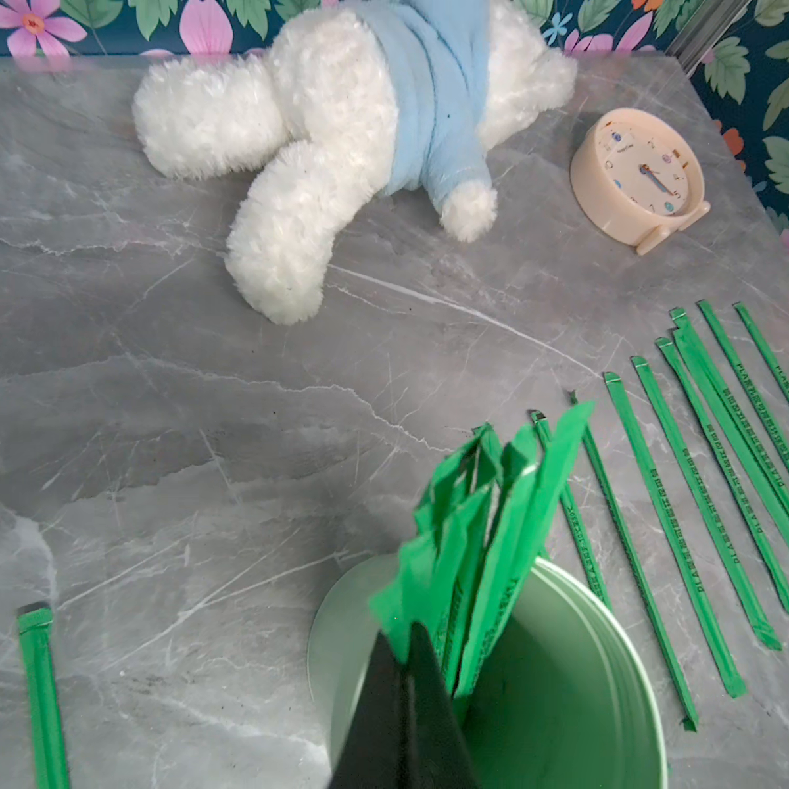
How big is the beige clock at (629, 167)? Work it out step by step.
Real span: about 12.4 cm
Endpoints: (599, 119), (670, 233)
Span in pixels = sqrt((670 - 599)^2 + (233 - 119)^2) = 134 px
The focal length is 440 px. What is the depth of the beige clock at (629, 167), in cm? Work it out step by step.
Depth = focal length * real span / span in pixels = 440 * 12.4 / 134 = 40.7 cm
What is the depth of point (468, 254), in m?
0.374
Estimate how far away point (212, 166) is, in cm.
30.4
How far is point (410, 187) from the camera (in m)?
0.330
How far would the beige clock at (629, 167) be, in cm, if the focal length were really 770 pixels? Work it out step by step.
Depth = focal length * real span / span in pixels = 770 * 12.4 / 134 = 71.3 cm
